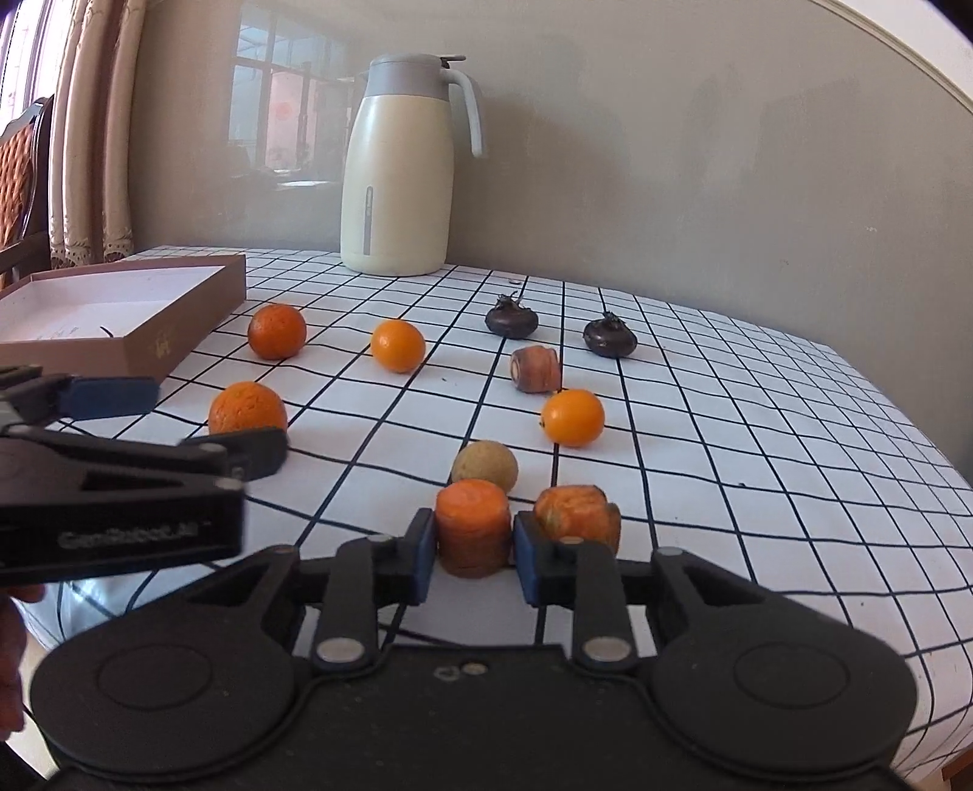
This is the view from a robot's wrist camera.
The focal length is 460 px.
If both were the same real size, which would look bigger in the photo: the jug at pixel column 396, row 193 or the orange at pixel column 572, row 415?

the orange

A bar sliding in from the right side of the image would reach which one last, the jug at pixel column 396, row 193 or the orange at pixel column 572, row 415?

the jug

Splitting the photo down the middle, which half would be safe to throw away if the part of the box at pixel column 126, row 317 is needed, left or right?

right

Would pushing the orange at pixel column 572, row 415 away from the jug at pixel column 396, row 193 send it rightward in this image?

yes

Sorting by position in the frame with the highest in the image listed first, which of the orange at pixel column 572, row 415 or the jug at pixel column 396, row 193 comes first?

the jug

If the two objects were actually the same size, which would look smaller in the image, the orange at pixel column 572, row 415 or the jug at pixel column 396, row 193?

the jug

